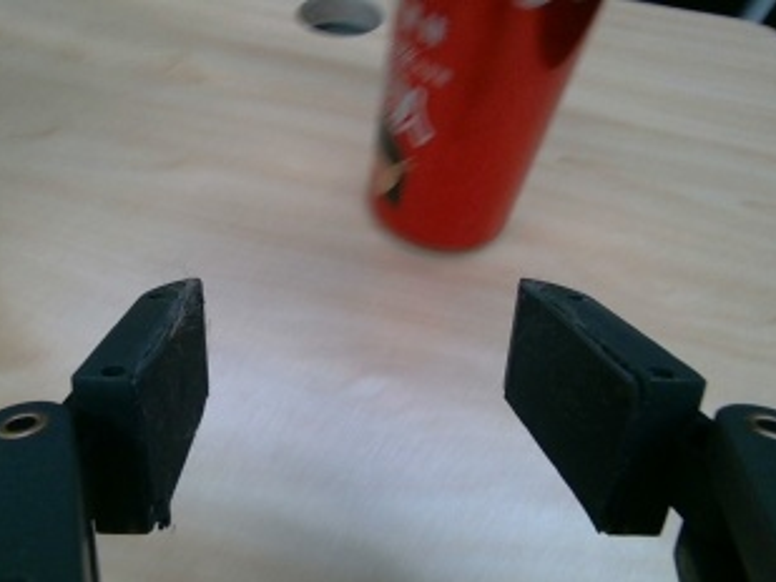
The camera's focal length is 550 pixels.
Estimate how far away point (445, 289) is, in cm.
19.6
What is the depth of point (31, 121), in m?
0.24
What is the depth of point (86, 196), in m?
0.22
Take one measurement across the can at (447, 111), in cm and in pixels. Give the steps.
True size ≈ 5.2 cm
Edge pixels: (385, 101), (546, 129)
Size in pixels = √((546 − 385)² + (129 − 101)²) = 163 px
